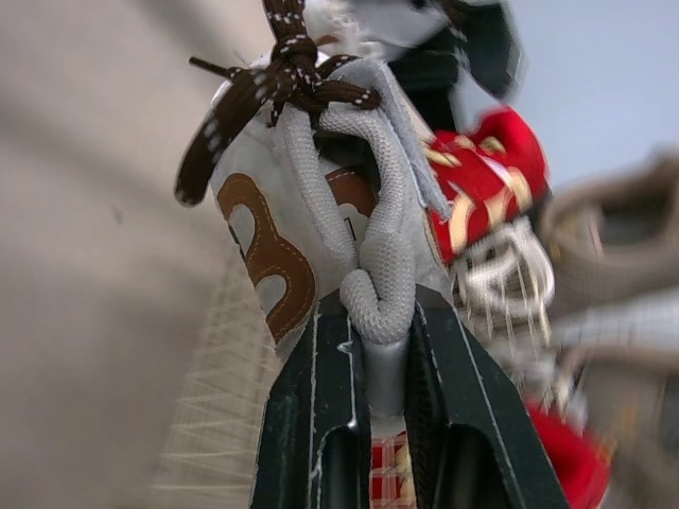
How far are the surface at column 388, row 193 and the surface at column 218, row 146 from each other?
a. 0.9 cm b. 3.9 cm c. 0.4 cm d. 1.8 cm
b

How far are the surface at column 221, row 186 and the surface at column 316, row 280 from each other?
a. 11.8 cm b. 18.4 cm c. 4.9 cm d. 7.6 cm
c

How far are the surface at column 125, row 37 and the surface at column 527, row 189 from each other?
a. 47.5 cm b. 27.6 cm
b

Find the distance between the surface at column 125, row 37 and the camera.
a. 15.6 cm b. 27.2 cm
b

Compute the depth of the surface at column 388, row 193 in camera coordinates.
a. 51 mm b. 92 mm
b

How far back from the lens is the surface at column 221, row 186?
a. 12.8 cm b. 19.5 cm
a

